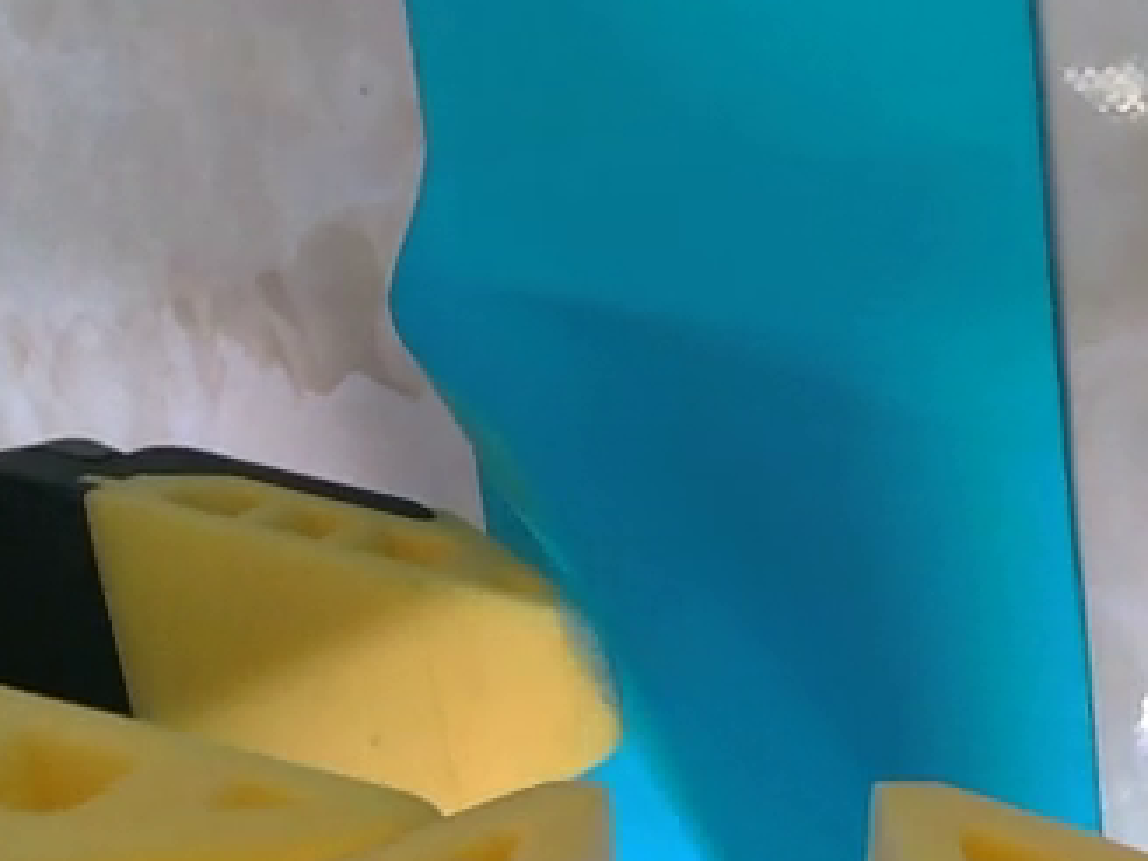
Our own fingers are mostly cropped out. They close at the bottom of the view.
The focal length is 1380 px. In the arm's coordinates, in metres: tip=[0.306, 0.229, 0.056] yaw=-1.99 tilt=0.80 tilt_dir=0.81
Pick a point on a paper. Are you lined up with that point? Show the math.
Paper: pixel (701, 1)
Spot straight below the gripper: (1098, 632)
Error right in the picture ≈ -0.048 m
Error up in the picture ≈ 0.058 m
Picture right, in the arm's axes = (cos(yaw), sin(yaw)) = (cos(-1.99), sin(-1.99)) = (-0.407, -0.913)
Picture up, in the arm's axes = (-sin(yaw), cos(yaw)) = (0.913, -0.407)
Move = error right × picture right + error up × picture up = -0.048 × (-0.407, -0.913) + 0.058 × (0.913, -0.407) = (0.072, 0.020) m
New position = tip + move = (0.306, 0.229) + (0.072, 0.020) = (0.378, 0.249) m
Distance to move = √(0.072² + 0.020²) = 0.075 m
Lined up (within 0.02 m)? 0.075 ≥ 0.02, so no
